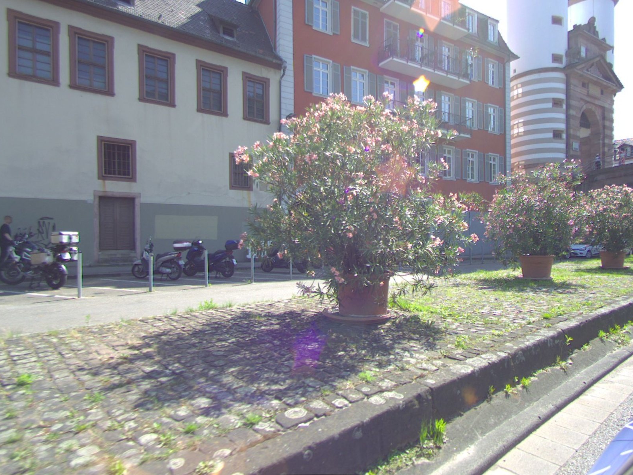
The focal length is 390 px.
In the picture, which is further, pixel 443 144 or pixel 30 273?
pixel 30 273

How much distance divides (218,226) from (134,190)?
3939 millimetres

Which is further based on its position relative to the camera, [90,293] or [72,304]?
[90,293]

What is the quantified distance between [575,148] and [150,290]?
35.2m

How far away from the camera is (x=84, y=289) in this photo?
11036 millimetres

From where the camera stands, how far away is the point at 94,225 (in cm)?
1560

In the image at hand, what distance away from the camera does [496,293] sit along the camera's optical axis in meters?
7.13

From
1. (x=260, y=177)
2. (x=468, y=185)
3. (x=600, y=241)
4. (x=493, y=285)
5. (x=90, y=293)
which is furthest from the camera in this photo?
(x=468, y=185)

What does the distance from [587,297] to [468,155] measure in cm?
2377

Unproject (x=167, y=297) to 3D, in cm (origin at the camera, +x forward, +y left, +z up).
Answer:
(983, 370, -143)

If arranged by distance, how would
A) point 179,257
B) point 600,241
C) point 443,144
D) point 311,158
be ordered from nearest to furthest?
point 311,158 < point 443,144 < point 179,257 < point 600,241

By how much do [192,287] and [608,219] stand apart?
13474 millimetres

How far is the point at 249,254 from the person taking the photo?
462 cm

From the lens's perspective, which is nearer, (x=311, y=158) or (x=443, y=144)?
(x=311, y=158)

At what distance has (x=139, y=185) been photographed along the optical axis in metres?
16.6

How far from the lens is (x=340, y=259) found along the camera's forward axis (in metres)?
4.32

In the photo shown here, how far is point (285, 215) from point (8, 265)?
32.7 feet

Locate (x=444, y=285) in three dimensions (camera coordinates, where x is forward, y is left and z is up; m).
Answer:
(8.62, -2.82, -1.02)

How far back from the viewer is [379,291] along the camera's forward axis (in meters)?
7.75

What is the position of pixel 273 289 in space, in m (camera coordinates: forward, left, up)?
(11.60, 1.27, -1.47)

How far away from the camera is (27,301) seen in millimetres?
9016

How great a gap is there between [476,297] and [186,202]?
559 inches

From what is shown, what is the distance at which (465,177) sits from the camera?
2838 cm
